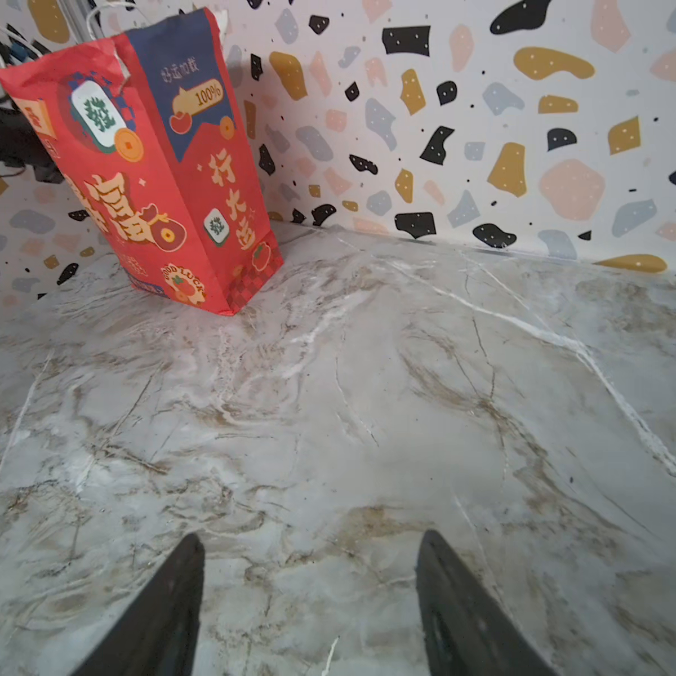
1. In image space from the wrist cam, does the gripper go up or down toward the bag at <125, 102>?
up
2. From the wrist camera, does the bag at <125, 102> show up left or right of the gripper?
left
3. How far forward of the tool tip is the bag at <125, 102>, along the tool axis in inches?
12 inches
